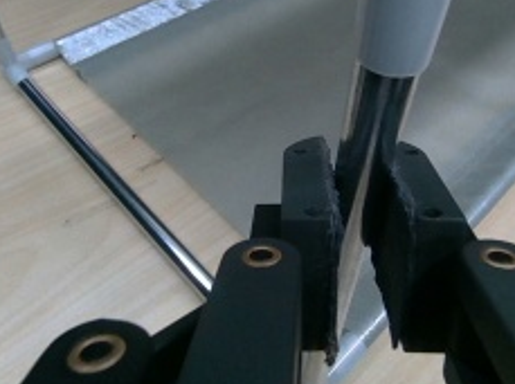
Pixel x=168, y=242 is 0mm above the table.
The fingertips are 123mm off the table.
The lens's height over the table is 213mm.
